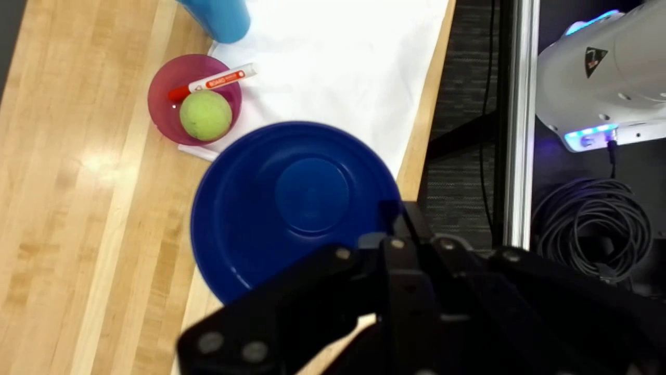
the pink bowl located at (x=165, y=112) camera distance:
50.7 cm.
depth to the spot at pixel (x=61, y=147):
53.4 cm.
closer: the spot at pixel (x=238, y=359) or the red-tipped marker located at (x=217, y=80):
The spot at pixel (x=238, y=359).
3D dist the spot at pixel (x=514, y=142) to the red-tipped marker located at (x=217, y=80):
41.7 cm.
